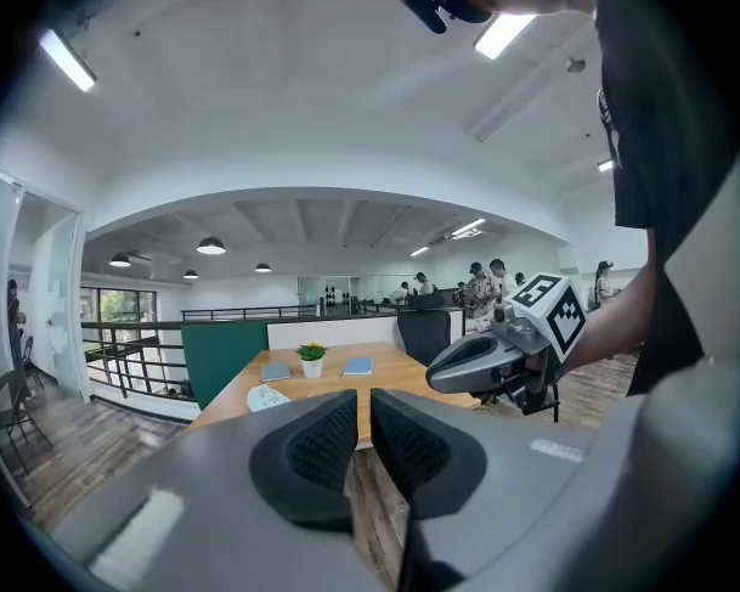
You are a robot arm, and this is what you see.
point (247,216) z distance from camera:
3.39 metres
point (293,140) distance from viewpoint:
1.39 metres
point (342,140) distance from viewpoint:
1.51 metres
